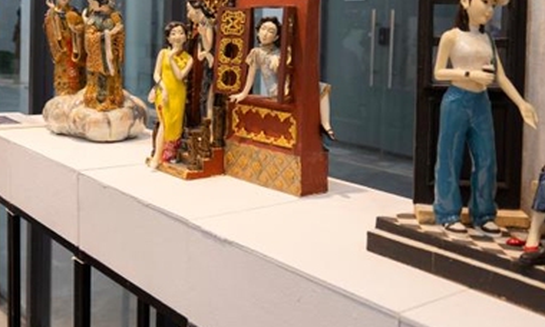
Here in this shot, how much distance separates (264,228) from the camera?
1.14m

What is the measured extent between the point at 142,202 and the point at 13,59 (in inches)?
83.8

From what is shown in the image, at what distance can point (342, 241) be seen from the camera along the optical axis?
3.54 ft

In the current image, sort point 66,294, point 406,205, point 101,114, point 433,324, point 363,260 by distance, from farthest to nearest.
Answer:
point 66,294
point 101,114
point 406,205
point 363,260
point 433,324

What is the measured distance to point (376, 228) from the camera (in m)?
1.05

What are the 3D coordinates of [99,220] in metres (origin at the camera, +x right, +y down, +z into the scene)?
(-0.34, 0.11, 1.42)

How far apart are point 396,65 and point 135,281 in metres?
0.73

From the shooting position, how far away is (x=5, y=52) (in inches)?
125

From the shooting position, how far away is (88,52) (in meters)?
1.90

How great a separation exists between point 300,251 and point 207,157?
0.52 meters

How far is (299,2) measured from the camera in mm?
1362

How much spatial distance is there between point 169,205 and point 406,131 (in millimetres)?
595

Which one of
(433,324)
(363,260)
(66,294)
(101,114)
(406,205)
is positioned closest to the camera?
(433,324)

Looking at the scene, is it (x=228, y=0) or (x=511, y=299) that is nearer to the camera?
(x=511, y=299)

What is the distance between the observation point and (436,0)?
41.2 inches

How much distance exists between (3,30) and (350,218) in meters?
2.46

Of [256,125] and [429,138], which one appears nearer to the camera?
[429,138]

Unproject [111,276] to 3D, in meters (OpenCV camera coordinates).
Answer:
(-0.31, 0.22, 1.40)

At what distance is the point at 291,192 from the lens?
4.48 feet

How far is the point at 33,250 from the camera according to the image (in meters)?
2.90

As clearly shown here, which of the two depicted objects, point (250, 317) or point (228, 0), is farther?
point (228, 0)

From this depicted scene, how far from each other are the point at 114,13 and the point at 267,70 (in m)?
0.67

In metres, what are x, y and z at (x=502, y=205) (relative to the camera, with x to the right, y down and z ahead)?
(0.32, 0.06, 1.06)
